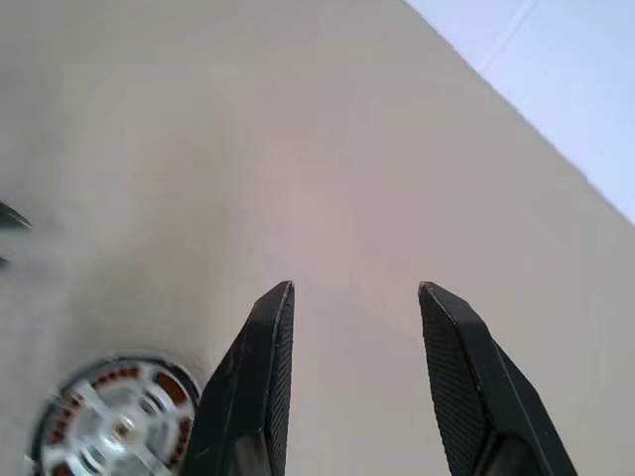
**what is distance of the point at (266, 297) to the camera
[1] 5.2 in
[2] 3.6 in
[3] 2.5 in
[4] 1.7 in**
2

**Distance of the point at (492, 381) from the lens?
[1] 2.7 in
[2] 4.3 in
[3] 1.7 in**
1

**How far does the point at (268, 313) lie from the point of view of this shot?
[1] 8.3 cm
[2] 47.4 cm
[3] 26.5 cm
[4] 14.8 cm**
1

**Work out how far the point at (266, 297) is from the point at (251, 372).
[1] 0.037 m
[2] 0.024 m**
2

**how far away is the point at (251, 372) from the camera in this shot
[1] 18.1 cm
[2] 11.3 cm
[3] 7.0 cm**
3

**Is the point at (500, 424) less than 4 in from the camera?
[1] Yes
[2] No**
1

